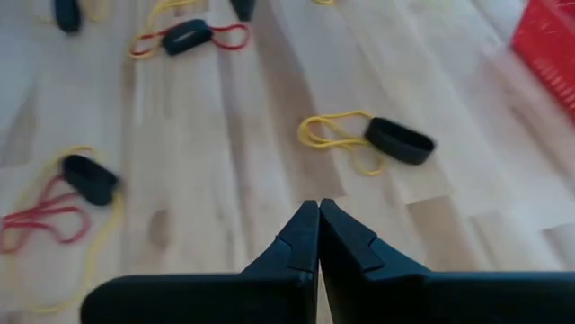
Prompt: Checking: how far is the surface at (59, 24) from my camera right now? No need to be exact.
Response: 33 centimetres

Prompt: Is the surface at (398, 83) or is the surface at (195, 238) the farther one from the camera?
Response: The surface at (398, 83)

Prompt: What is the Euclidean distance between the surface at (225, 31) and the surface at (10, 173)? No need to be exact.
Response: 25 centimetres

